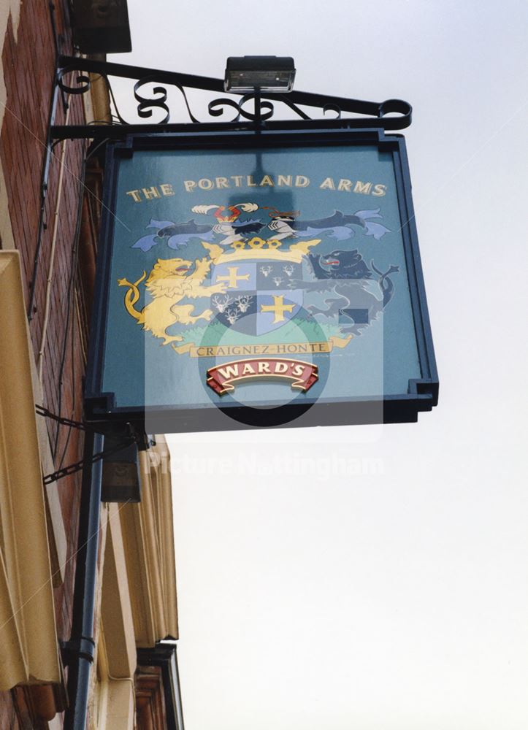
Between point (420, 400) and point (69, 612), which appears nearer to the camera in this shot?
point (420, 400)

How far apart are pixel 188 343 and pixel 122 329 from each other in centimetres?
41

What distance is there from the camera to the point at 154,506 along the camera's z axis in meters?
12.8

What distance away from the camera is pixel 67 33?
7988 mm

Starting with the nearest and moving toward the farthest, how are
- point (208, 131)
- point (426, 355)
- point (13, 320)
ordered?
point (13, 320)
point (426, 355)
point (208, 131)

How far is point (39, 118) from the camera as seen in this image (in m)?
6.65

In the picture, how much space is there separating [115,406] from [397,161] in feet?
8.37

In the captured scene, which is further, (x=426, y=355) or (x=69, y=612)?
(x=69, y=612)

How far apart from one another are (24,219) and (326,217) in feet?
5.78

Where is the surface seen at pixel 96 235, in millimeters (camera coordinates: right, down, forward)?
(-1447, -1121, 9055)

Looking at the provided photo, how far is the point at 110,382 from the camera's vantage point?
17.4 feet

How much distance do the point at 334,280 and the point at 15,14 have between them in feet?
8.02

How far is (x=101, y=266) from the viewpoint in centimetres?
582

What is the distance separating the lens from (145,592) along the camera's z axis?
12000 millimetres

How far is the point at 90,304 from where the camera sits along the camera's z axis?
28.9 ft

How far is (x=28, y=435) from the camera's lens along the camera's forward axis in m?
4.58

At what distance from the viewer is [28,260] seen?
620cm

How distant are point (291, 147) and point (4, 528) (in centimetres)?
324

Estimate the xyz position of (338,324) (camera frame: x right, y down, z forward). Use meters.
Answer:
(0.39, -0.21, 5.54)

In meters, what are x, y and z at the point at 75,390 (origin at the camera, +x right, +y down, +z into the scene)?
(-1.41, 0.19, 7.82)

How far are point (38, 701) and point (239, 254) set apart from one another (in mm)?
2663

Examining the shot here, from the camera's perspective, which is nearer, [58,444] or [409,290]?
[409,290]

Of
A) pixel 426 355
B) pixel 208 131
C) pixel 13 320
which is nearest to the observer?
pixel 13 320
